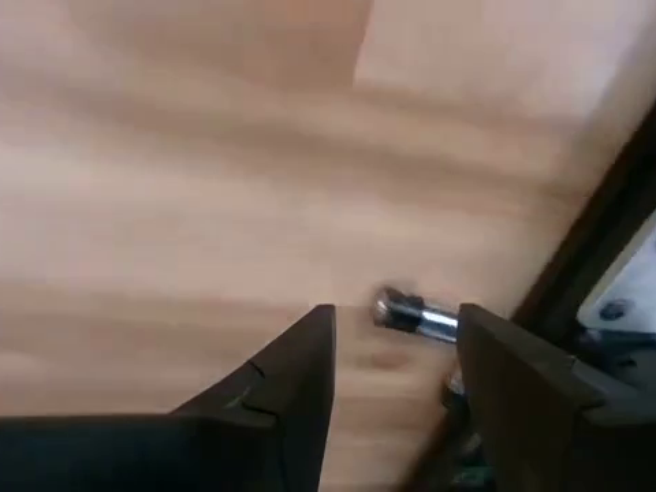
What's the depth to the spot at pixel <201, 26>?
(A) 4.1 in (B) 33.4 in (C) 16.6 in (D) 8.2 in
(A)
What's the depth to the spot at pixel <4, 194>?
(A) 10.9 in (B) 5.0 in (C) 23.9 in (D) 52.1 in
(B)
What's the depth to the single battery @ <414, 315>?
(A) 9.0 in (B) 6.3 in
(B)
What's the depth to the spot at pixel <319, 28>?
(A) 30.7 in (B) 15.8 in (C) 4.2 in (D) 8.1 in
(C)
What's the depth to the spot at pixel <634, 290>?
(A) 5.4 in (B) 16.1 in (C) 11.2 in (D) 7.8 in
(A)
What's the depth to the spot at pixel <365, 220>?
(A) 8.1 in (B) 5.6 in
(B)
